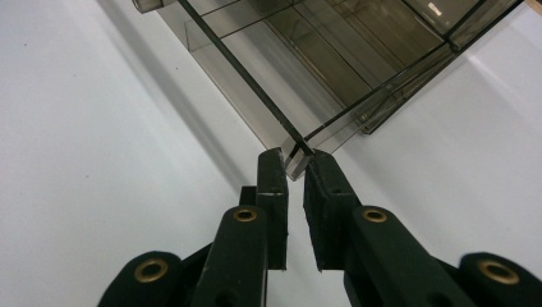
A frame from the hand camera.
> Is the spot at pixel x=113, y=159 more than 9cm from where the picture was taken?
Yes.
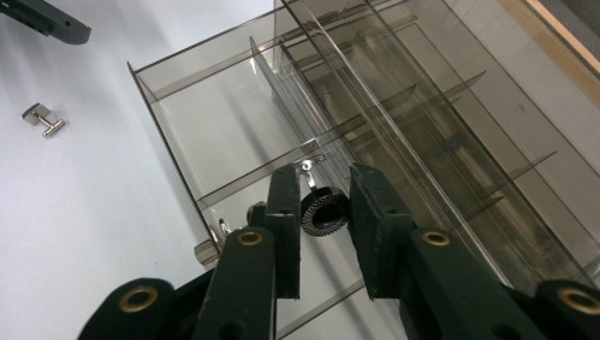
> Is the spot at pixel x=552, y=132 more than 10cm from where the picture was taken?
Yes.
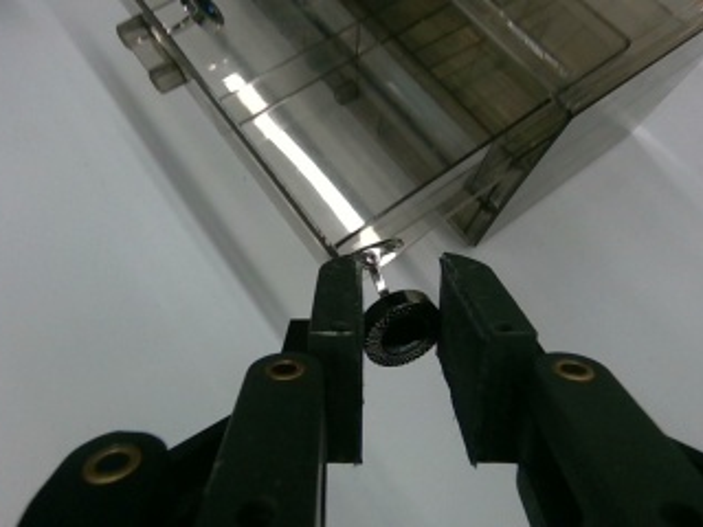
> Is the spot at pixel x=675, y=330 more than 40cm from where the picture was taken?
No.
